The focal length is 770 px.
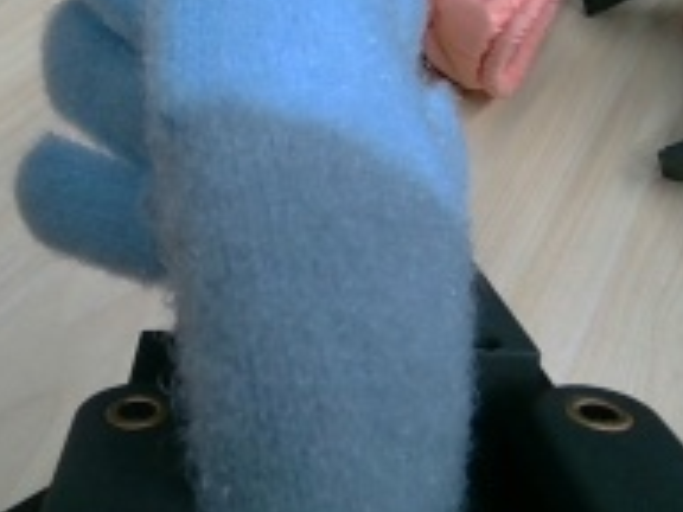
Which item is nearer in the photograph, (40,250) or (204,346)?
(204,346)

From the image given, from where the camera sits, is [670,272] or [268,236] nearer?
[268,236]

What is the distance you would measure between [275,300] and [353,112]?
0.064 ft

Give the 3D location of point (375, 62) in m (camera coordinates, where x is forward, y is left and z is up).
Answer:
(0.076, -0.003, 0.019)

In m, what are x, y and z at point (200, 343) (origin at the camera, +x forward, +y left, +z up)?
(0.068, 0.013, -0.008)

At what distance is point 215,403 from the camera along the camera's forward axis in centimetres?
6.7

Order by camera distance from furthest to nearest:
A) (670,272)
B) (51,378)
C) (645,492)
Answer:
(670,272)
(51,378)
(645,492)

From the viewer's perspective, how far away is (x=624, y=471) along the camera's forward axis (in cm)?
7.0

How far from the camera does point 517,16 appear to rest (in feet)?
0.932

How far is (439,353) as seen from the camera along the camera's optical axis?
0.244ft

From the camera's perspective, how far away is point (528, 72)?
0.346 metres

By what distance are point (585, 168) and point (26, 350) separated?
0.229 metres

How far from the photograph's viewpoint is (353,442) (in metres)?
0.068

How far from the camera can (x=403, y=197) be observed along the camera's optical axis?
7.4 cm

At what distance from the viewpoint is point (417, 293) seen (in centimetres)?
7.3

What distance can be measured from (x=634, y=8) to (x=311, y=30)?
0.362 meters

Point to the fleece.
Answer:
[300, 282]

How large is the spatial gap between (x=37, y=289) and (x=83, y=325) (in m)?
0.018
